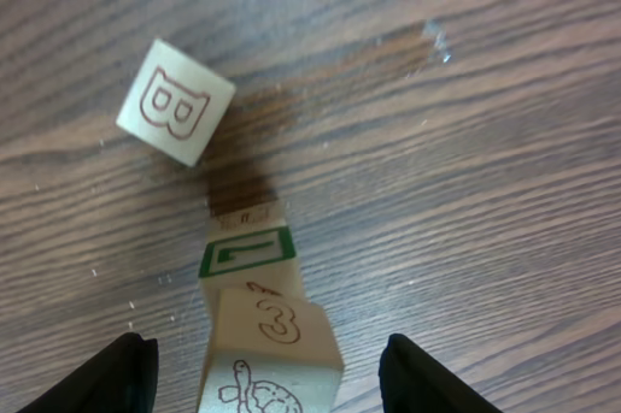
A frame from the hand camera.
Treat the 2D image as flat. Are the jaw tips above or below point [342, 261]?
The jaw tips appear below point [342, 261] in the 2D image.
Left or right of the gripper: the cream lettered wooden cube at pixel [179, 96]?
To grasp the cream lettered wooden cube at pixel [179, 96], the jaws have to slide left.
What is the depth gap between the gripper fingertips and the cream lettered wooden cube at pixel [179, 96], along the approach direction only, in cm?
For the fingertips to be even with the cream lettered wooden cube at pixel [179, 96], the arm must advance 5.8 cm.
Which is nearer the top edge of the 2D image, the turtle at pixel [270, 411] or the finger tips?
The finger tips are closer to the top edge than the turtle at pixel [270, 411].
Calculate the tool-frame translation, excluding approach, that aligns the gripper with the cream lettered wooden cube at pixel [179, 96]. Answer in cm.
The sideways and vertical offset from the gripper's axis to the cream lettered wooden cube at pixel [179, 96] is 2.3 cm to the left and 5.2 cm up.
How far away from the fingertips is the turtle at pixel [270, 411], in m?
The Euclidean distance from the gripper fingertips to the turtle at pixel [270, 411] is 0.013 m.
